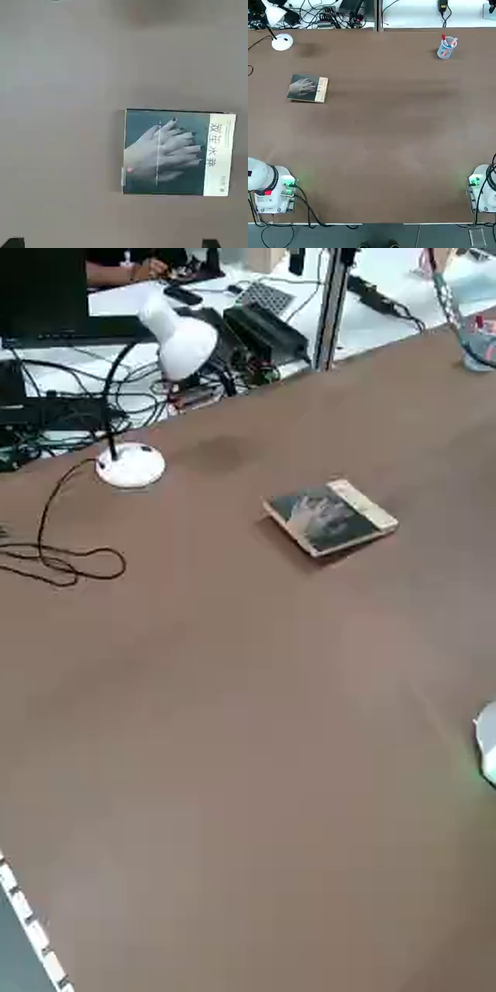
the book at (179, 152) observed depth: 57.2 cm.
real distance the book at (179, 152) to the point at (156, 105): 10.2 cm.
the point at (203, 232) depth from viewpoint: 61.0 cm.
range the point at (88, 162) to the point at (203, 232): 28.3 cm.
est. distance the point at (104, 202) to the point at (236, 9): 45.0 cm.
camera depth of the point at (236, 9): 55.9 cm.
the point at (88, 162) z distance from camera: 60.9 cm.
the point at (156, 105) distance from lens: 59.0 cm.
